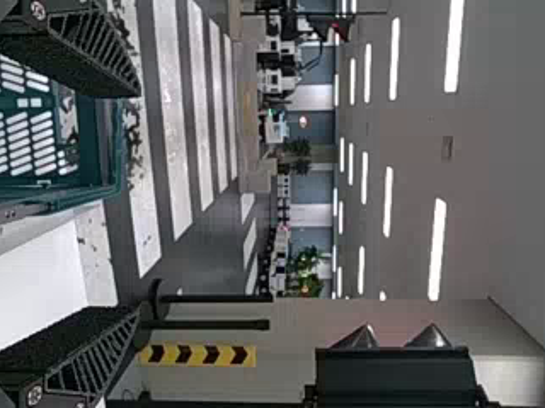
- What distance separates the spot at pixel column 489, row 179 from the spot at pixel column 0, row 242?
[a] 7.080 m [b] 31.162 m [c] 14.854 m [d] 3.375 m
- [d] 3.375 m
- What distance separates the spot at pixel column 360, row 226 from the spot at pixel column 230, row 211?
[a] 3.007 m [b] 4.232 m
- [b] 4.232 m
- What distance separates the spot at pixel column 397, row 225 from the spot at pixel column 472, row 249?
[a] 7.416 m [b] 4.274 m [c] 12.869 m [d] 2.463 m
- [d] 2.463 m
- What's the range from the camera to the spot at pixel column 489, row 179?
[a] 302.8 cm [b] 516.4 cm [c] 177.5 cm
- [a] 302.8 cm
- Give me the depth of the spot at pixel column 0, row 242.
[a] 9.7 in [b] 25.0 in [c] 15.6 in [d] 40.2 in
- [c] 15.6 in
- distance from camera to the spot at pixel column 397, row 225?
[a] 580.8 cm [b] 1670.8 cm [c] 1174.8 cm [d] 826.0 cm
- [a] 580.8 cm
